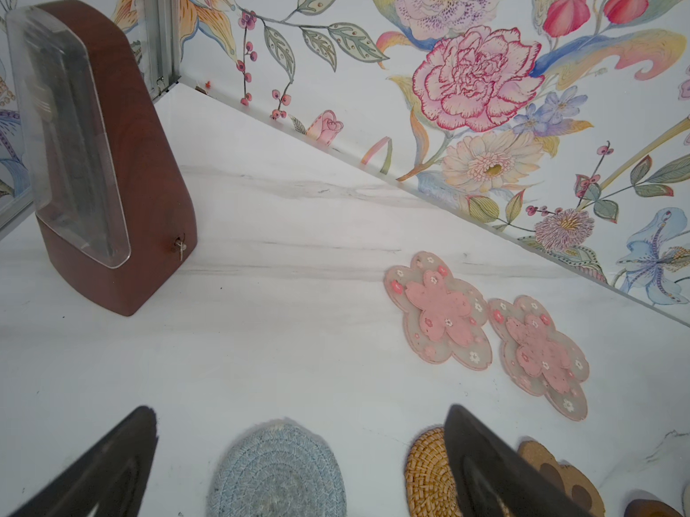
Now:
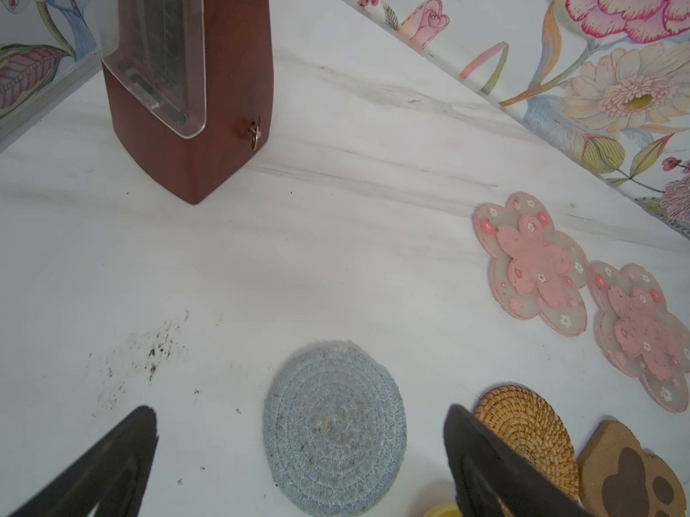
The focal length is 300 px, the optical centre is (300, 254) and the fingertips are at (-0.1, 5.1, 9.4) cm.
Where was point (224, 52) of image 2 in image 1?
[140, 201]
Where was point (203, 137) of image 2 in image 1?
[130, 263]
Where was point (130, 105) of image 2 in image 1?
[63, 245]
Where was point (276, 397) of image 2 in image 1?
[217, 490]
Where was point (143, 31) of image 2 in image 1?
[69, 189]
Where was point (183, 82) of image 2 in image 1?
[106, 228]
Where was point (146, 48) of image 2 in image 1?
[73, 201]
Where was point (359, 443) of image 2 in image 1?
out of view
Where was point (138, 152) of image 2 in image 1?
[72, 279]
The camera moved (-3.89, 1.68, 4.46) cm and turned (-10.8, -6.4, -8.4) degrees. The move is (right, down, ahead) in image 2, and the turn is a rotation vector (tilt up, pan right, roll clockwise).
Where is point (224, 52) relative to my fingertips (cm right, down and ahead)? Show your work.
Match in image 1: (140, 201)
Lens distortion: small, but non-square pixels can throw off triangulation
Estimated depth ≈ 17.0 cm
Right of the camera ≈ -4.4 cm
Down from the camera ≈ -10.8 cm
From the fingertips = (right, down, depth) − fingertips = (-4.4, -10.8, 17.0) − (-0.1, 5.1, 9.4) = (-4.3, -15.9, 7.6) cm
Between the fingers? no
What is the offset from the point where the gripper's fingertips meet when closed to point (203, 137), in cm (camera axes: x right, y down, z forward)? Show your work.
Match in image 1: (130, 263)
Lens distortion: small, but non-square pixels can throw off triangulation
Estimated depth ≈ 19.9 cm
Right of the camera ≈ -6.5 cm
Down from the camera ≈ -7.3 cm
From the fingertips = (right, down, depth) − fingertips = (-6.5, -7.3, 19.9) − (-0.1, 5.1, 9.4) = (-6.4, -12.4, 10.5) cm
Between the fingers? no
